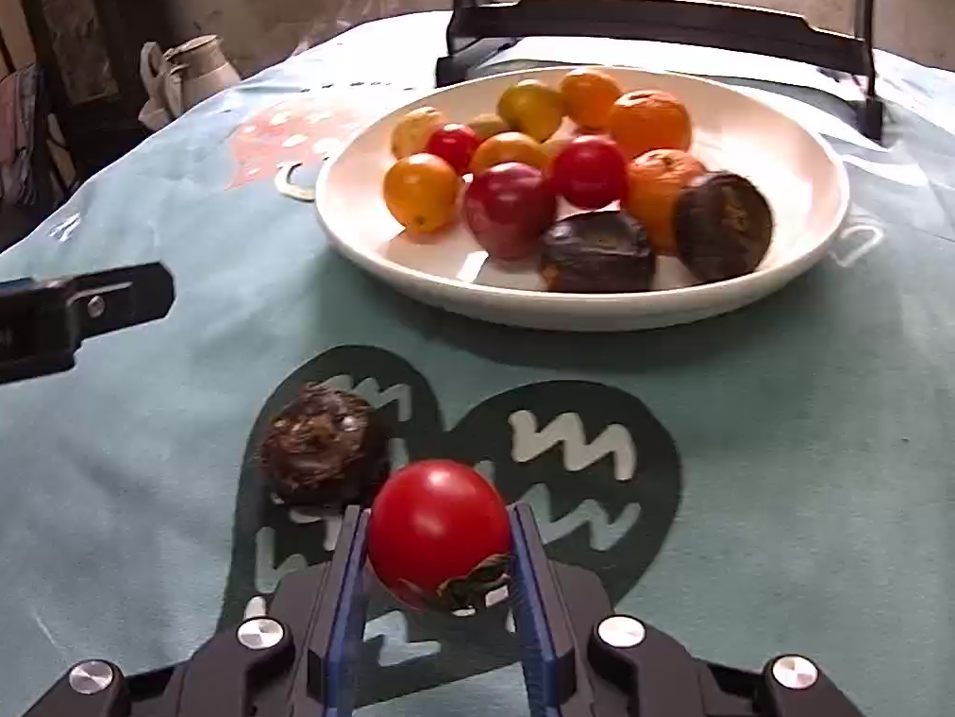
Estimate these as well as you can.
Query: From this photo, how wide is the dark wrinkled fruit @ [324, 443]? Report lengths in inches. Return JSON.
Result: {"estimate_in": 1.6}
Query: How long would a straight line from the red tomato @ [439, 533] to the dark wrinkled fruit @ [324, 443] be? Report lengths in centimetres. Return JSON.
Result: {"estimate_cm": 7.4}
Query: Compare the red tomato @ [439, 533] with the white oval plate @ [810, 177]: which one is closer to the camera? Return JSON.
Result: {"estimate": "red tomato"}
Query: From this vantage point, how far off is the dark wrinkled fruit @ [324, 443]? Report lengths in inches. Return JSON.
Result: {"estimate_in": 6.7}
